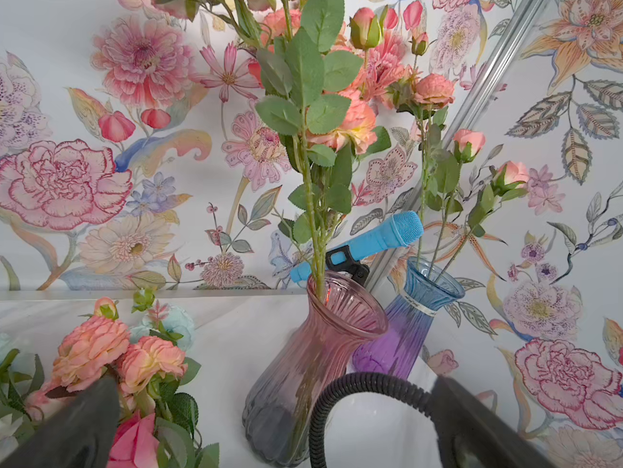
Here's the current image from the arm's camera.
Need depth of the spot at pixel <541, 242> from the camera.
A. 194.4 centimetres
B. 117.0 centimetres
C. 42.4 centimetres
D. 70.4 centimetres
D

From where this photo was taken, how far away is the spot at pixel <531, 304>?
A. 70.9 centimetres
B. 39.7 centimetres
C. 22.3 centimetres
A

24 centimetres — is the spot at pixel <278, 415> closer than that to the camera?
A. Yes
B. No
B

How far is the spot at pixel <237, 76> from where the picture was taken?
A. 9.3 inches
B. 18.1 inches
B

